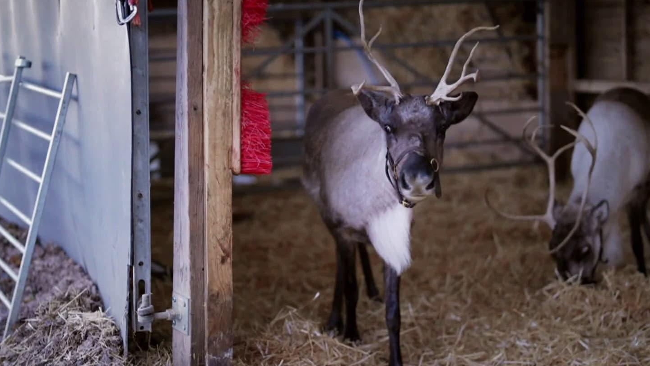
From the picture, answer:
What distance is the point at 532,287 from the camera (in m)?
5.82

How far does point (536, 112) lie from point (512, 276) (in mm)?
3422

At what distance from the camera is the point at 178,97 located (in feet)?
12.4

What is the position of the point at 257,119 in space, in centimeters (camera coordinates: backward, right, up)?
(-383, -29, 27)

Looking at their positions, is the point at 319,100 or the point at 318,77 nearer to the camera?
the point at 319,100

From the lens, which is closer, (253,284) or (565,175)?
(253,284)

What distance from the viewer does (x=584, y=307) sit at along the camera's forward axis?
5.18 metres

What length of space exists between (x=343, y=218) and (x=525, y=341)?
1.25m

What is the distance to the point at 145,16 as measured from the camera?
371 centimetres

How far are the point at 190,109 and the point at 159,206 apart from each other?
4.90 metres

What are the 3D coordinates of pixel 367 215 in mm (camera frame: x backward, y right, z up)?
(-4409, 211, -164)

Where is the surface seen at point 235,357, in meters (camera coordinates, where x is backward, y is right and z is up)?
(-4.13, -0.42, -0.81)

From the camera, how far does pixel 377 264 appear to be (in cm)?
648

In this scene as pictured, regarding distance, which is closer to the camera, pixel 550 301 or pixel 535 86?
pixel 550 301

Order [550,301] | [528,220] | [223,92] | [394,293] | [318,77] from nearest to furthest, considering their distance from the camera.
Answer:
[223,92] < [394,293] < [550,301] < [528,220] < [318,77]

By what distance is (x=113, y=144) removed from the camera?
3.94 m

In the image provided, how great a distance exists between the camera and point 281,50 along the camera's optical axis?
8257mm

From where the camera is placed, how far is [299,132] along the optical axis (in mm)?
10382

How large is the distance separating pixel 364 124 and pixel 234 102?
1.17m

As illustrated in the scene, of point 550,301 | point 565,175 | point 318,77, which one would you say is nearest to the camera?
point 550,301

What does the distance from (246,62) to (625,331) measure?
7.50m

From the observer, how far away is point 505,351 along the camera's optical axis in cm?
477

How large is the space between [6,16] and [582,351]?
403cm
